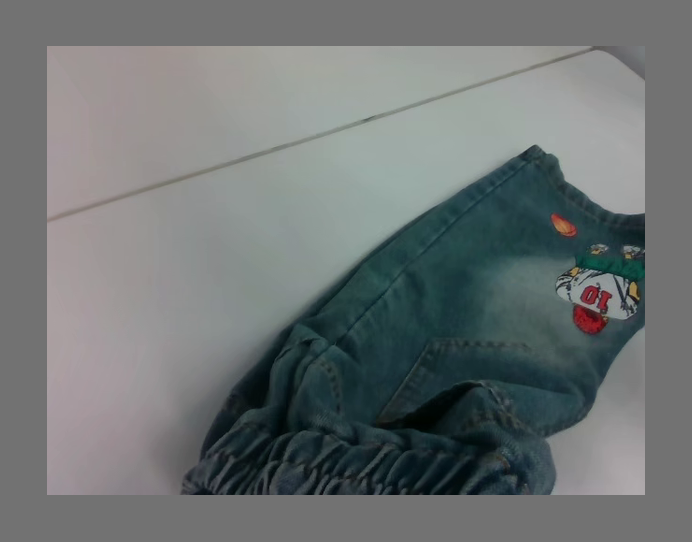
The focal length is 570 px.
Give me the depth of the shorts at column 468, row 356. Approximately 15.1 in.
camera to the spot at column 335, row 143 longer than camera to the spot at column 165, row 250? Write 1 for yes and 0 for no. 1
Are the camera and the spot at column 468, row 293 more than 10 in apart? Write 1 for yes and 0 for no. 1
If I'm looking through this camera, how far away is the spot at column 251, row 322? Approximately 14.5 in.
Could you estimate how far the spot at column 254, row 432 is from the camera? Approximately 11.0 in.
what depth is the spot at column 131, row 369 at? Approximately 12.9 in.
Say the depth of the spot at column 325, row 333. Approximately 14.0 in.
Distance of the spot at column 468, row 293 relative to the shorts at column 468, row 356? Approximately 2.2 in.
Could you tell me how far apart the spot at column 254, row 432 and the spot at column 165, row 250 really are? Approximately 6.2 in.
